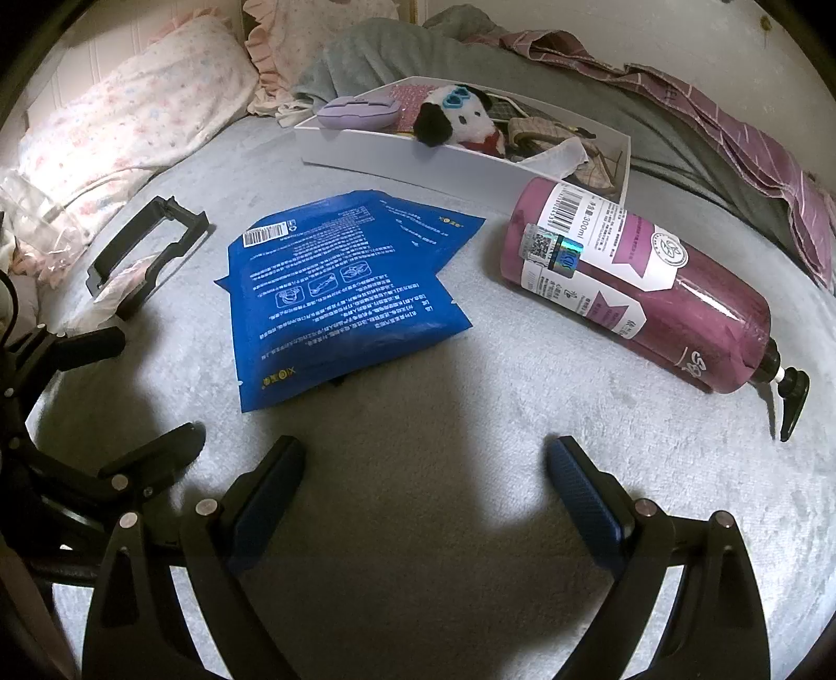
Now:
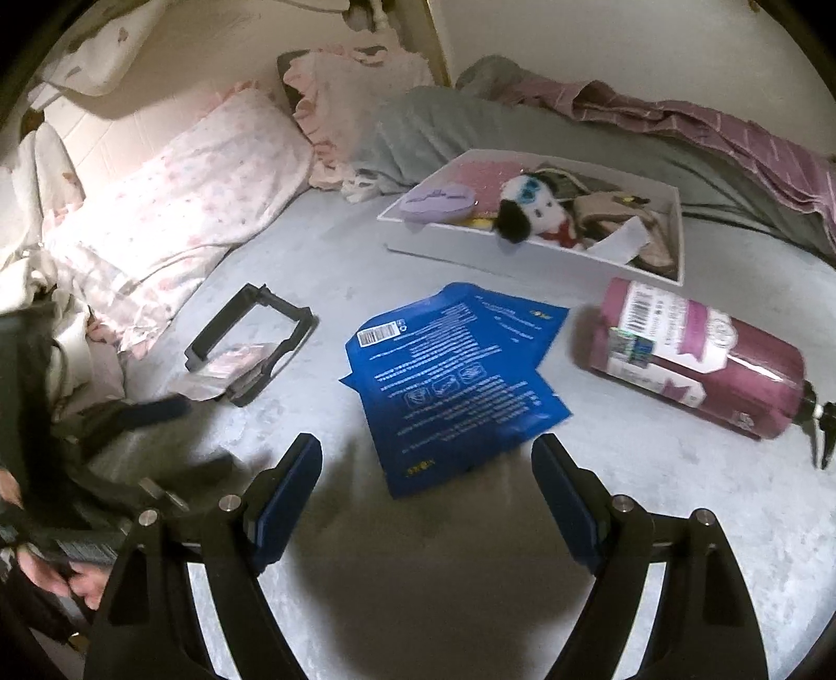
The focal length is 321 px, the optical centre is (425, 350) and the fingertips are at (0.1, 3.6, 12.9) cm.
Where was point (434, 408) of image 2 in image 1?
[305, 308]
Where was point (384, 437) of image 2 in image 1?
[245, 341]
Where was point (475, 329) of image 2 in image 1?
[369, 229]
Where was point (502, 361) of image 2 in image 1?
[394, 262]
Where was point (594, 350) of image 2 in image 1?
[507, 254]
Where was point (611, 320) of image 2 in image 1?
[528, 216]
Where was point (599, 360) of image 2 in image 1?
[512, 267]
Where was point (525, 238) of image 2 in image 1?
[443, 142]
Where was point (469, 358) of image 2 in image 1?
[355, 256]
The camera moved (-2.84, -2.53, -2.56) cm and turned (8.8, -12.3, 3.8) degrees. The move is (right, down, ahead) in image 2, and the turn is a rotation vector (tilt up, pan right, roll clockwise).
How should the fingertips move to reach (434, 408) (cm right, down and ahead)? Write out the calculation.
In image 1: (305, 308)
Lens distortion: too large to triangulate
Depth ≈ 16.8 cm
Right of the camera = (x - centre x) * depth / focal length = (434 - 425) * 16.8 / 321 = 0.5 cm
Down from the camera = (y - centre y) * depth / focal length = (408 - 350) * 16.8 / 321 = 3.0 cm
From the fingertips = (right, down, depth) - fingertips = (0.5, 3.0, 16.8) - (0.1, 3.6, 12.9) = (0.4, -0.6, 3.9) cm
Between the fingers? no
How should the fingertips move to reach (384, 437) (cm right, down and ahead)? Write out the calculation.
In image 1: (245, 341)
Lens distortion: too large to triangulate
Depth ≈ 16.3 cm
Right of the camera = (x - centre x) * depth / focal length = (384 - 425) * 16.3 / 321 = -2.1 cm
Down from the camera = (y - centre y) * depth / focal length = (437 - 350) * 16.3 / 321 = 4.4 cm
From the fingertips = (right, down, depth) - fingertips = (-2.1, 4.4, 16.3) - (0.1, 3.6, 12.9) = (-2.2, 0.8, 3.4) cm
Between the fingers? no
